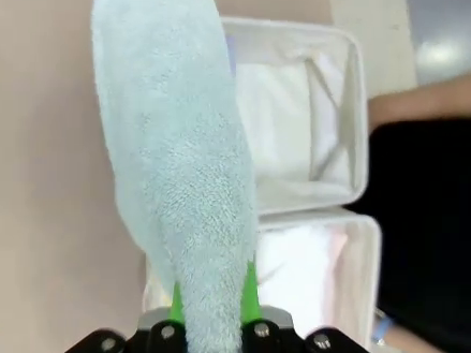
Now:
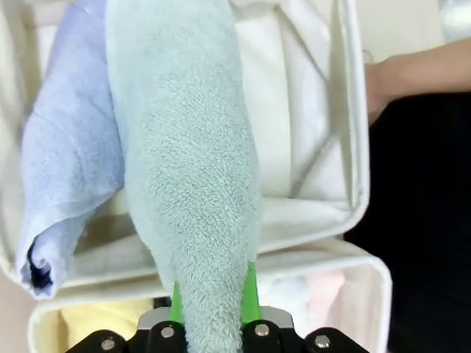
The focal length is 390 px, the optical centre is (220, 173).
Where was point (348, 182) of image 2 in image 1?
[352, 173]
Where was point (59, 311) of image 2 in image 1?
hidden
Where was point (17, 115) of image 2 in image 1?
hidden
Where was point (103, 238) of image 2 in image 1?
hidden
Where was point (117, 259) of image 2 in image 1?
hidden
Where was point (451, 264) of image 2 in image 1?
[418, 231]
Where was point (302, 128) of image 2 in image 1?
[319, 139]
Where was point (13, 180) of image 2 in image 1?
hidden
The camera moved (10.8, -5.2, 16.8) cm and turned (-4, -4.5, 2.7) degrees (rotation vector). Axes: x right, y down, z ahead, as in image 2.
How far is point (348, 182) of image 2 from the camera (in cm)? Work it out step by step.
In image 1: (352, 173)
Lens distortion: too large to triangulate
Depth by eye: about 31.5 cm
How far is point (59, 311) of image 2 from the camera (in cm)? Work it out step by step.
In image 1: hidden, so can't triangulate
Depth by eye: about 31.5 cm
